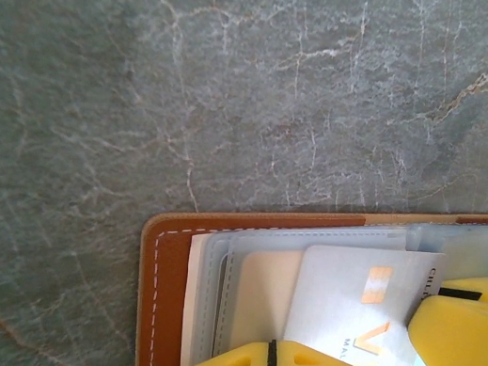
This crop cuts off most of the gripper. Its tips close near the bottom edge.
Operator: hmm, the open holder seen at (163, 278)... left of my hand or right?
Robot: left
